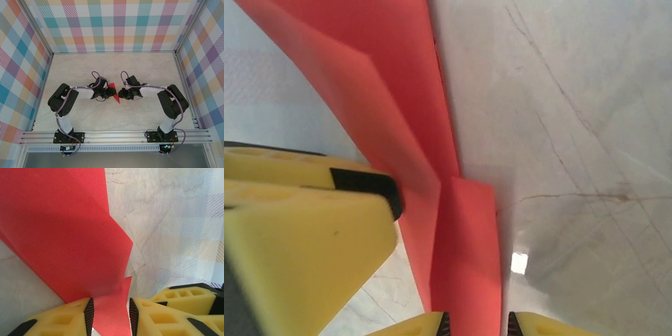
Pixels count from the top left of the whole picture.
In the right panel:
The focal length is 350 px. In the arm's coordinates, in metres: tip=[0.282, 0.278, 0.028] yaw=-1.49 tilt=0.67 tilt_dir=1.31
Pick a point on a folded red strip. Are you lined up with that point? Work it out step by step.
Folded red strip: at (469, 267)
Going straight down, the gripper lands at: (514, 299)
Offset right in the image ≈ -0.014 m
Offset up in the image ≈ 0.007 m
Image right, in the arm's axes = (cos(yaw), sin(yaw)) = (cos(-1.49), sin(-1.49)) = (0.081, -0.997)
Image up, in the arm's axes = (-sin(yaw), cos(yaw)) = (0.997, 0.081)
Move = offset right × image right + offset up × image up = -0.014 × (0.081, -0.997) + 0.007 × (0.997, 0.081) = (0.006, 0.015) m
Target = tip + move = (0.282, 0.278) + (0.006, 0.015) = (0.288, 0.293) m
Length of the move = √(0.006² + 0.015²) = 0.016 m
Lined up (within 0.02 m)? 0.016 < 0.02, so yes
